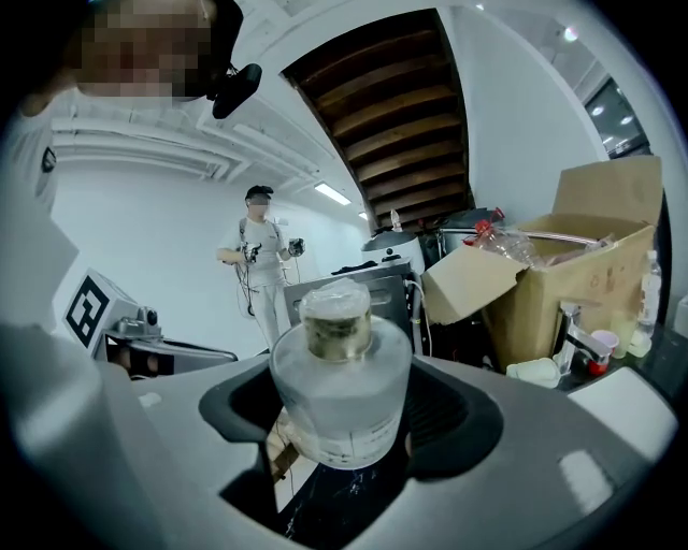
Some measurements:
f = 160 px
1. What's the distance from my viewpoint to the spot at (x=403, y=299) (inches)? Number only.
18.8
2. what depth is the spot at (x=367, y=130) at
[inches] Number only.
50.3
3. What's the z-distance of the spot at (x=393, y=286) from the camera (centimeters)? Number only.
48.8
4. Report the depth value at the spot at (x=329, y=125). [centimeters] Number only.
124.2
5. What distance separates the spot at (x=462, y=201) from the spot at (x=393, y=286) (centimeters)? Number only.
226.3
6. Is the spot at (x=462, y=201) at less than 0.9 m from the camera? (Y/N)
N.
